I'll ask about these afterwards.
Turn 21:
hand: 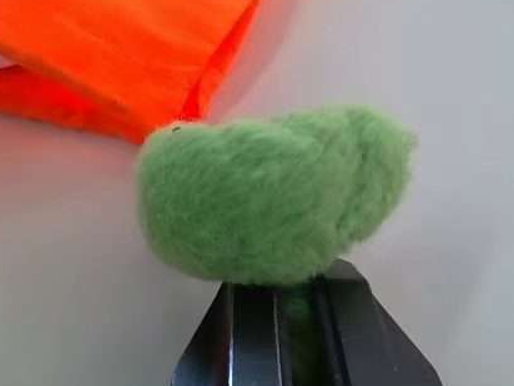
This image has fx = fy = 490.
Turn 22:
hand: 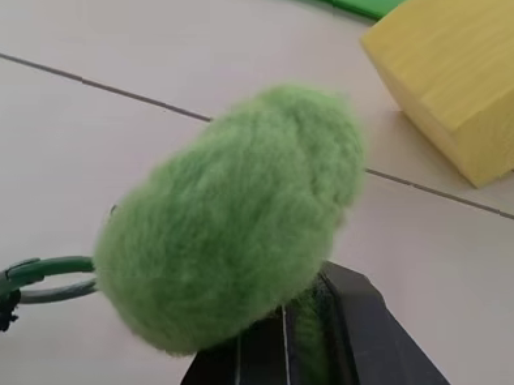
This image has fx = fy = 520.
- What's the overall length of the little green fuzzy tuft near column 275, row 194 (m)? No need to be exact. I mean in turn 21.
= 0.04
